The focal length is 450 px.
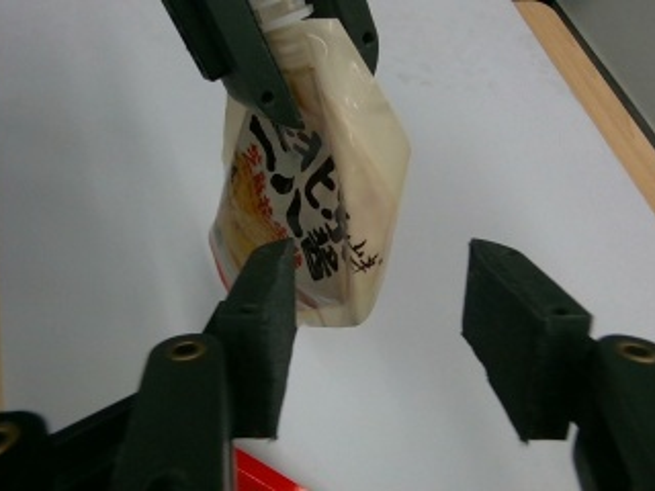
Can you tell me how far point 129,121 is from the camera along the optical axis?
1.063ft

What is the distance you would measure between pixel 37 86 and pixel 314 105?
31.0 cm

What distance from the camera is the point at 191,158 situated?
32.0cm

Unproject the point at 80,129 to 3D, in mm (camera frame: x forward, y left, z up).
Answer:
(313, 171, 80)

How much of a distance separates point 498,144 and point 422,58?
11.2 centimetres

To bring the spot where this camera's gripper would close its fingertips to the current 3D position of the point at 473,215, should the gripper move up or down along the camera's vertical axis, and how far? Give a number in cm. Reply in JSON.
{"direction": "up", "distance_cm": 3.0}

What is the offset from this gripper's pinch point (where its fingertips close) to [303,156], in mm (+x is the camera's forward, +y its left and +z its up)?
(5, 19, 30)

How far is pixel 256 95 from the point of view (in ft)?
0.34

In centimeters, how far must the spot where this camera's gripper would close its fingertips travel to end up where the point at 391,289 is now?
19.5

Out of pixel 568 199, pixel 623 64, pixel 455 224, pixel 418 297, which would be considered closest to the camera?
pixel 418 297

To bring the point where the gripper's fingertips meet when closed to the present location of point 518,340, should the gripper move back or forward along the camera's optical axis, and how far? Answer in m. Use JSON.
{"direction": "back", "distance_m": 0.037}

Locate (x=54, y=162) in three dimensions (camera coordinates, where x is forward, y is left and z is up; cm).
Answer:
(29.8, 18.0, 5.5)

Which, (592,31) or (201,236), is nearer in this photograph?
(201,236)

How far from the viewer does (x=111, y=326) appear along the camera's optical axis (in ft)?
0.85

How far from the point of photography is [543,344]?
0.07 metres

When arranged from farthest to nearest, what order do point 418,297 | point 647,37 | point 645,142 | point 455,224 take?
1. point 647,37
2. point 645,142
3. point 455,224
4. point 418,297

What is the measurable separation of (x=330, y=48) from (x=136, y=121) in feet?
0.89

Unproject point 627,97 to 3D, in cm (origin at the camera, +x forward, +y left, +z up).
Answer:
(135.5, -94.4, 46.7)

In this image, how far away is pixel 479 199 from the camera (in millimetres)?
355

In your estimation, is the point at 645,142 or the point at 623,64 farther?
the point at 623,64

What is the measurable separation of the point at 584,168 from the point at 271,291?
0.41m

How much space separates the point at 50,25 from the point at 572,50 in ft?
1.74

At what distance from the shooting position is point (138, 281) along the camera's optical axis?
273 millimetres

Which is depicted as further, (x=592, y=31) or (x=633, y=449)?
(x=592, y=31)

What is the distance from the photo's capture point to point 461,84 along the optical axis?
41.3 centimetres

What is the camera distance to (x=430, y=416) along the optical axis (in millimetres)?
269

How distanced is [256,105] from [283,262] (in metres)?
0.04
